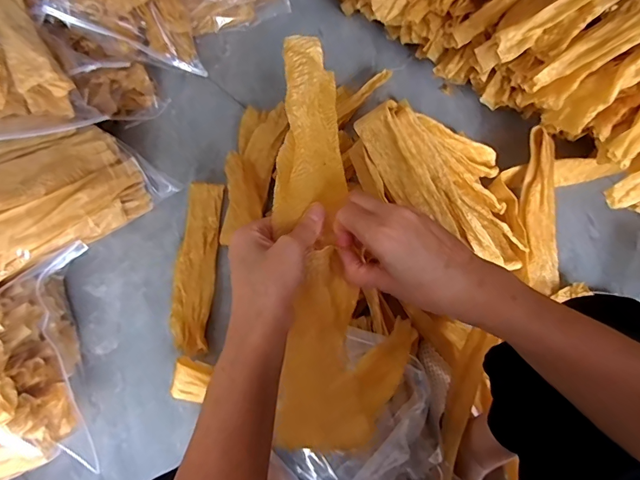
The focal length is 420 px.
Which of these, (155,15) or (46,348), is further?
(155,15)

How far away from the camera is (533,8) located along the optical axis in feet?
2.523

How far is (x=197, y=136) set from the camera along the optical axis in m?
0.955

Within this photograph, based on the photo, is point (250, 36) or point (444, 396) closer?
point (444, 396)

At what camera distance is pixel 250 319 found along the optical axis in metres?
0.290

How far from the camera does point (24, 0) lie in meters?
0.836

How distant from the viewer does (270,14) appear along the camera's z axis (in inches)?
40.31

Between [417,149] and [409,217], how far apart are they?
0.341 m

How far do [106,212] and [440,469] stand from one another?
719mm

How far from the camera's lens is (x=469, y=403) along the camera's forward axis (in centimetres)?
64.2

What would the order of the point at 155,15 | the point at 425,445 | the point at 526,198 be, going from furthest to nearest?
the point at 155,15 → the point at 526,198 → the point at 425,445

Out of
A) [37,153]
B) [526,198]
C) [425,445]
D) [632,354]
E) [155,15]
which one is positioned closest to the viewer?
[632,354]

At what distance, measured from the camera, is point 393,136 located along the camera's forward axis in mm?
616

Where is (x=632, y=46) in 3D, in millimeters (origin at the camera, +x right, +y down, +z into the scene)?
(504, -312, 660)

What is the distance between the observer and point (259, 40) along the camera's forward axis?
1041 mm

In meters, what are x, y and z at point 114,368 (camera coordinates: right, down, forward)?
(-0.378, 0.237, 0.778)

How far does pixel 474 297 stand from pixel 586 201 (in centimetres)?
72.6

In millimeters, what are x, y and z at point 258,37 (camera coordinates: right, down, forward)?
(-152, -503, 1038)

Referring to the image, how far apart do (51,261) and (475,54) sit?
886 millimetres

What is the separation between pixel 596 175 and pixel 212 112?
0.848 metres

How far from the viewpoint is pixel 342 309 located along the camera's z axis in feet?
1.124

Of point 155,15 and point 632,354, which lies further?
point 155,15

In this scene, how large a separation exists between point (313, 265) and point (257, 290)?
0.194ft
